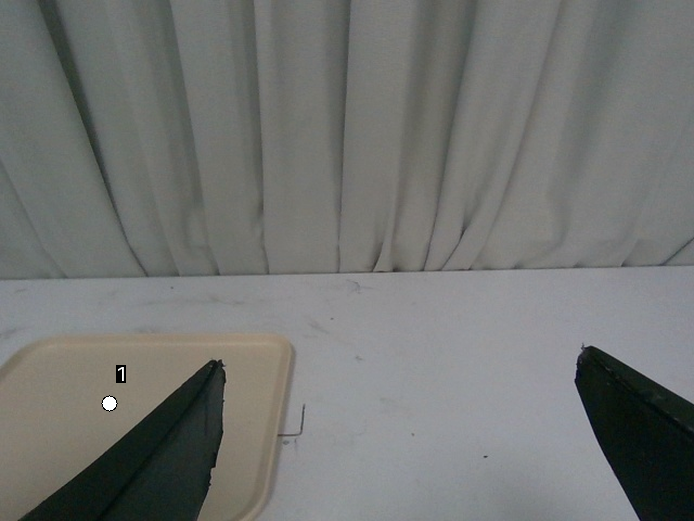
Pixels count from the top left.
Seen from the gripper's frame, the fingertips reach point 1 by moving 9.8 inches left, 10.5 inches down and 8.9 inches forward.
